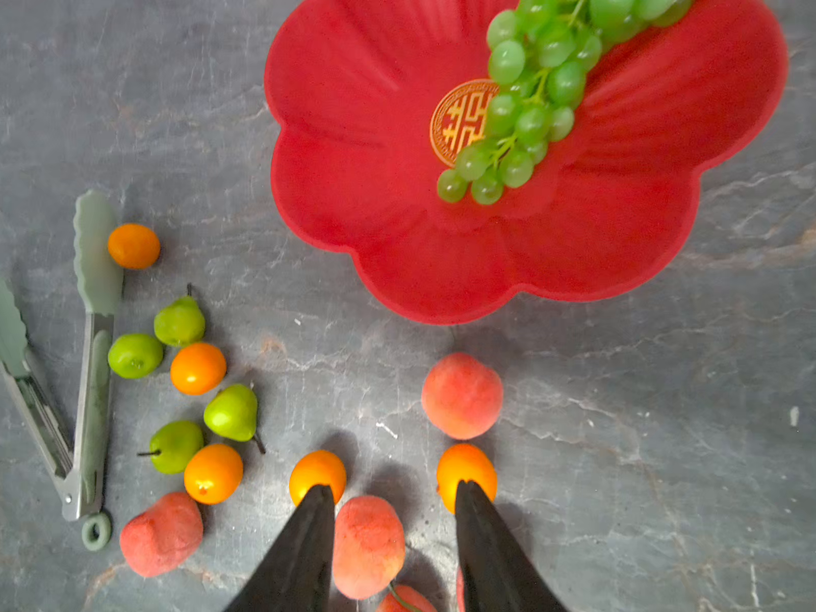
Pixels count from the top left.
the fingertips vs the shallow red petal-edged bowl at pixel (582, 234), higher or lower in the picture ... Lower.
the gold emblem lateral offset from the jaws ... 4.2 centimetres to the right.
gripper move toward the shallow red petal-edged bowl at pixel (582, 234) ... 9.8 centimetres to the right, 3.8 centimetres up, 11.5 centimetres forward.
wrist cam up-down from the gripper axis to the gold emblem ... 9.2 centimetres up.
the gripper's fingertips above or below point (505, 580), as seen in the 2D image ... Above.
